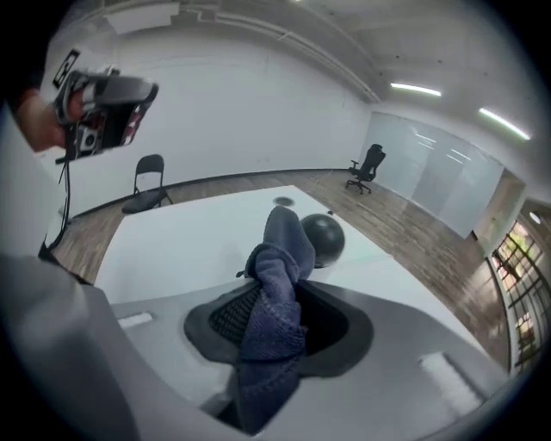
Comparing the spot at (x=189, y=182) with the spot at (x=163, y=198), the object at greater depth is the spot at (x=189, y=182).
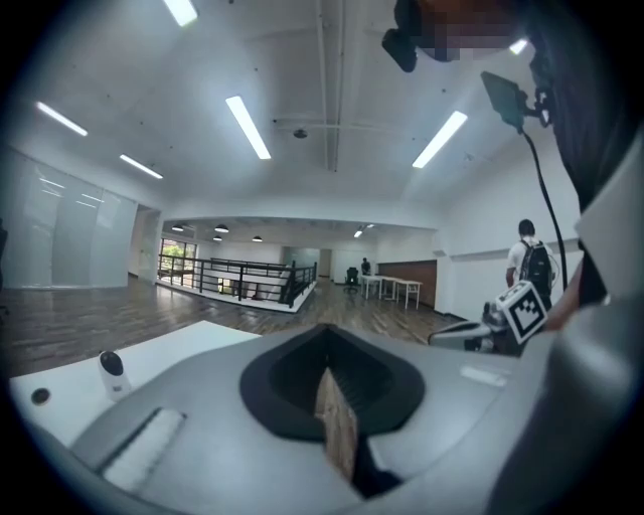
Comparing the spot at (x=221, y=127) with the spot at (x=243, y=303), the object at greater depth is the spot at (x=243, y=303).
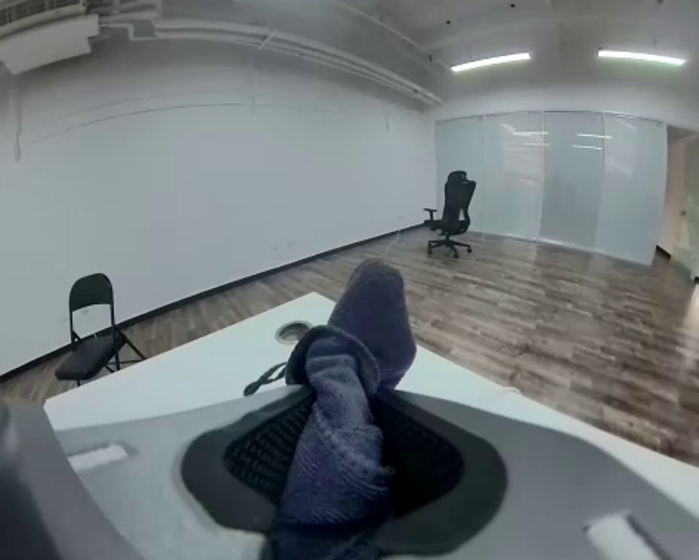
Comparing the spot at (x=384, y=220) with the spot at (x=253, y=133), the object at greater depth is the spot at (x=384, y=220).
